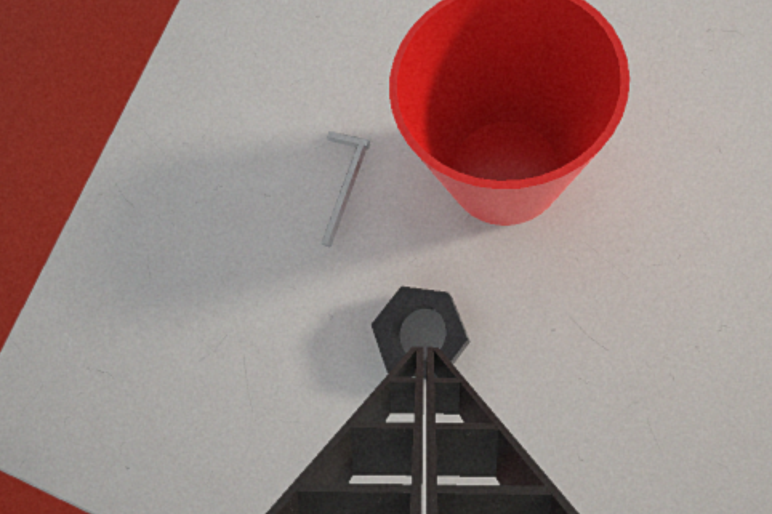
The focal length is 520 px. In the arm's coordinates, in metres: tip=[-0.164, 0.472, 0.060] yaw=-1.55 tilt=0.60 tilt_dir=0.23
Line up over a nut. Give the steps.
Nut: at (404, 309)
Where the gripper would land, going straight down: (456, 362)
Offset right in the picture ≈ -0.022 m
Offset up in the picture ≈ 0.023 m
Picture right, in the arm's axes = (cos(yaw), sin(yaw)) = (cos(-1.55), sin(-1.55)) = (0.021, -1.000)
Picture up, in the arm's axes = (-sin(yaw), cos(yaw)) = (1.000, 0.021)
Move = offset right × picture right + offset up × picture up = -0.022 × (0.021, -1.000) + 0.023 × (1.000, 0.021) = (0.023, 0.022) m
New position = tip + move = (-0.164, 0.472) + (0.023, 0.022) = (-0.141, 0.494) m
Distance to move = √(0.023² + 0.022²) = 0.032 m
Lined up to begin with (within 0.02 m)? 0.032 ≥ 0.02, so no
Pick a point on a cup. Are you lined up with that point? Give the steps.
Cup: at (508, 95)
Where the gripper would land, going straight down: (456, 362)
Offset right in the picture ≈ 0.031 m
Offset up in the picture ≈ 0.125 m
Picture right, in the arm's axes = (cos(yaw), sin(yaw)) = (cos(-1.55), sin(-1.55)) = (0.021, -1.000)
Picture up, in the arm's axes = (-sin(yaw), cos(yaw)) = (1.000, 0.021)
Move = offset right × picture right + offset up × picture up = 0.031 × (0.021, -1.000) + 0.125 × (1.000, 0.021) = (0.126, -0.028) m
New position = tip + move = (-0.164, 0.472) + (0.126, -0.028) = (-0.038, 0.444) m
Distance to move = √(0.126² + (-0.028)²) = 0.129 m
Lined up (within 0.02 m)? 0.129 ≥ 0.02, so no
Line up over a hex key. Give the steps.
Hex key: at (348, 181)
Where the gripper would land, going straight down: (456, 362)
Offset right in the picture ≈ -0.055 m
Offset up in the picture ≈ 0.092 m
Picture right, in the arm's axes = (cos(yaw), sin(yaw)) = (cos(-1.55), sin(-1.55)) = (0.021, -1.000)
Picture up, in the arm's axes = (-sin(yaw), cos(yaw)) = (1.000, 0.021)
Move = offset right × picture right + offset up × picture up = -0.055 × (0.021, -1.000) + 0.092 × (1.000, 0.021) = (0.091, 0.057) m
New position = tip + move = (-0.164, 0.472) + (0.091, 0.057) = (-0.073, 0.529) m
Distance to move = √(0.091² + 0.057²) = 0.107 m
Lined up to begin with (within 0.02 m)? 0.107 ≥ 0.02, so no
